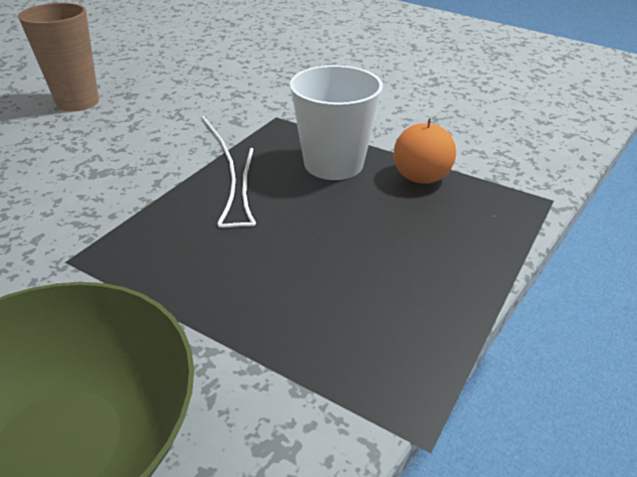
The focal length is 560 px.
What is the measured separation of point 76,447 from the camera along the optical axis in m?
0.343

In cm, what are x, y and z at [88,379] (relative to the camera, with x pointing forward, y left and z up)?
(38.0, 15.6, -9.6)

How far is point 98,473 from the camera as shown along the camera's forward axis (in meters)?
0.330

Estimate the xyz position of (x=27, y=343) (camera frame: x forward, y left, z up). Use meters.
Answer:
(0.379, 0.197, -0.071)

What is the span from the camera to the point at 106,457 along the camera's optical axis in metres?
0.338

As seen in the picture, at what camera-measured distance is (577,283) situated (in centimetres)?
142.4

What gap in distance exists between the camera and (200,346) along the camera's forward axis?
1.346 ft

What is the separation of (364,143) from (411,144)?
4.9 cm

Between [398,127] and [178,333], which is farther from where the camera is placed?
[398,127]

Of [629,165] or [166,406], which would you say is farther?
[629,165]

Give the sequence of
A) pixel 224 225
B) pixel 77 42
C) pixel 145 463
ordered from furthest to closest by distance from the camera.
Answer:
1. pixel 77 42
2. pixel 224 225
3. pixel 145 463

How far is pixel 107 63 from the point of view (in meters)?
0.819

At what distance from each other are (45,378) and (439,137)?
395 mm

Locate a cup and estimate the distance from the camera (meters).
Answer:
(334, 123), 0.531 meters

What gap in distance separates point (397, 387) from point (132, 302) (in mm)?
189

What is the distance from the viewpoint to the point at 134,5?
1030 millimetres

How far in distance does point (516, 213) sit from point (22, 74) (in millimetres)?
686

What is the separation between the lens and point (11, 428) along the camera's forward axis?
352mm
